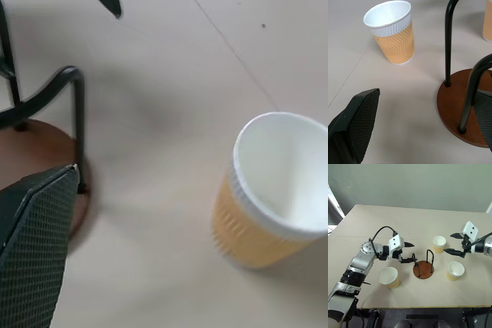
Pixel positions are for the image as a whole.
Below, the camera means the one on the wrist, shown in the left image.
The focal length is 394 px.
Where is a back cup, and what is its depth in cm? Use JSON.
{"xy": [289, 189], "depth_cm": 25.8}
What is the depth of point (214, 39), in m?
0.394
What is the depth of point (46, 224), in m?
0.080
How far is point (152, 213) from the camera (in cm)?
27.1
